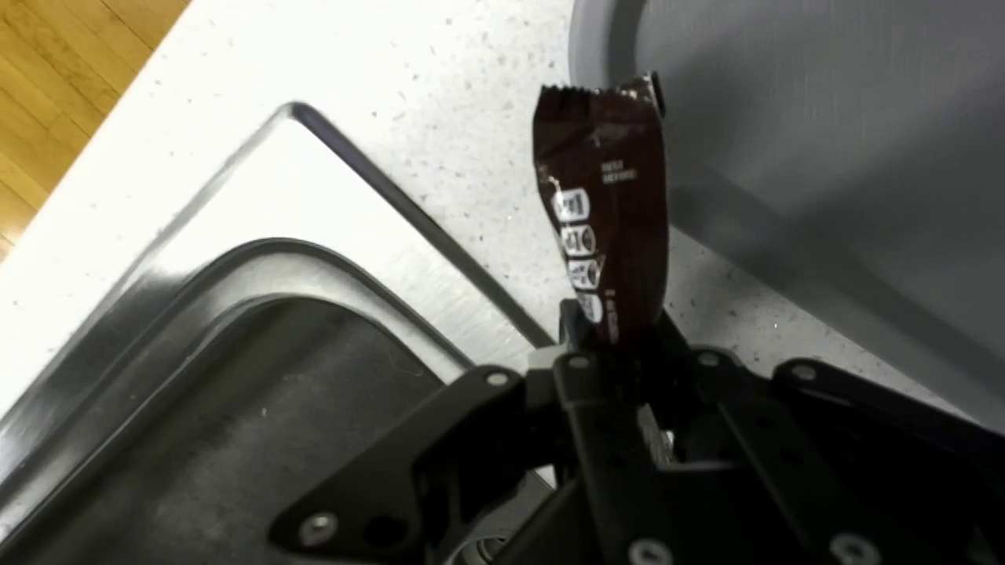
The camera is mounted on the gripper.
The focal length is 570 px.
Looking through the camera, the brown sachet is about one hundred twenty millimetres away.
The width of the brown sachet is twenty-six millimetres.
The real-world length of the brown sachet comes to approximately fifty-nine millimetres.
